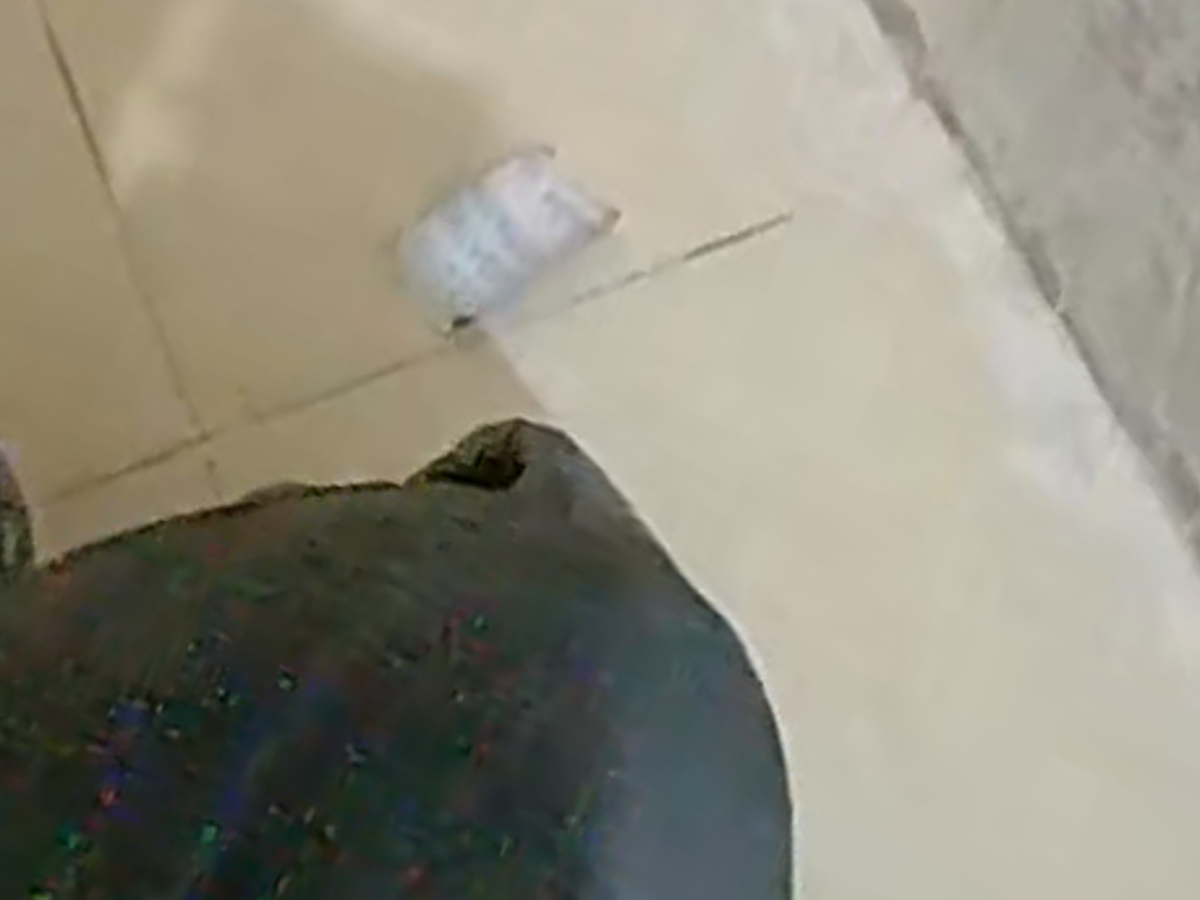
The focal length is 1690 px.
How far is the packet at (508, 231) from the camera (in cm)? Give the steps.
Edge pixels: (419, 303), (574, 177)
Actual size ≈ 9.6 cm
Size in the image = √((574 − 419)² + (303 − 177)²) = 200 px
Depth = focal length × actual size / size in the image = 1690 × 9.6 / 200 = 81.1 cm
